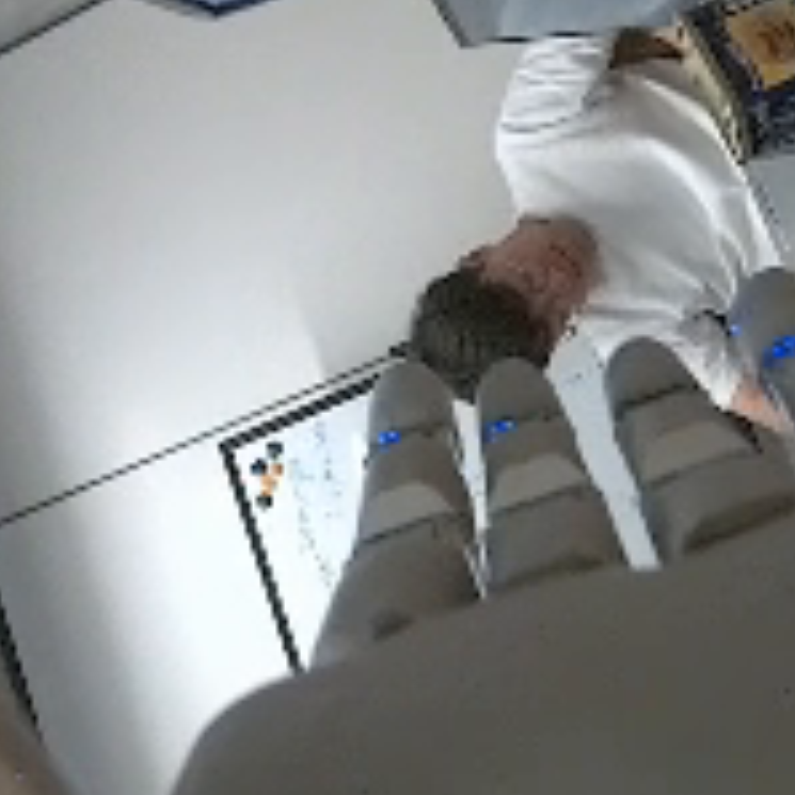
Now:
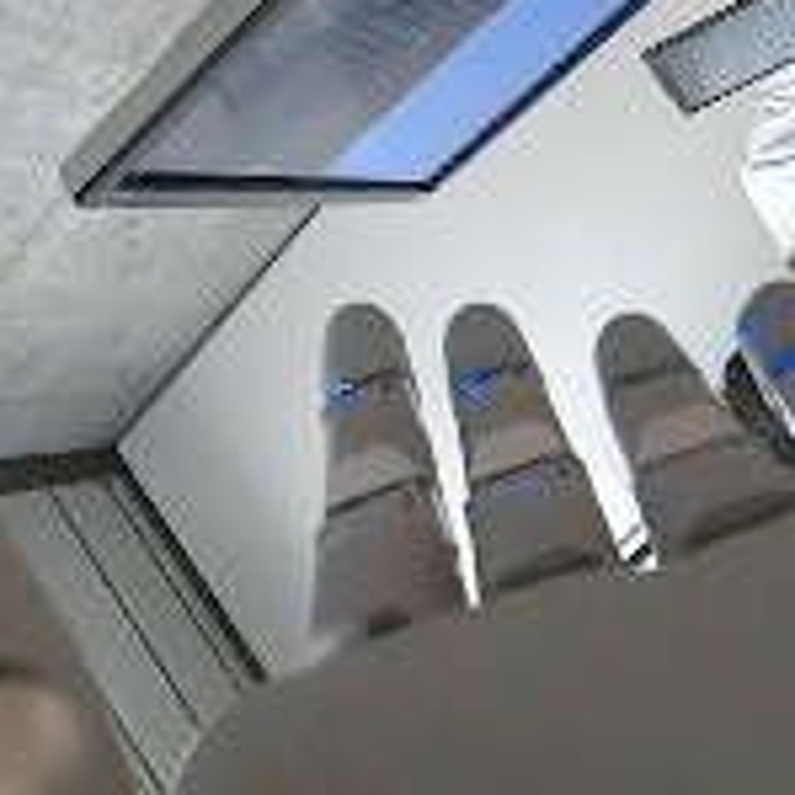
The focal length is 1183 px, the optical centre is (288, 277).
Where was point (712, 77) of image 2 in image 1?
[501, 19]
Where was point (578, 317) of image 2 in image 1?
[331, 183]
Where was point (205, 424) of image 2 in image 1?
out of view
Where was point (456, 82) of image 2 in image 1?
out of view
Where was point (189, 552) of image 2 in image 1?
out of view
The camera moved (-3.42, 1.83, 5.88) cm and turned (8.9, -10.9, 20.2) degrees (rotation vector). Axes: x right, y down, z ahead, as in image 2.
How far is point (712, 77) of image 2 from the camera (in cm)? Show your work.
Match in image 1: (501, 19)
Lens distortion: small, but non-square pixels can throw off triangulation
Depth ~ 91.9 cm
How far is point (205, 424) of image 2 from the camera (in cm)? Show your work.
Match in image 1: out of view, so can't triangulate
Depth ~ 263.2 cm
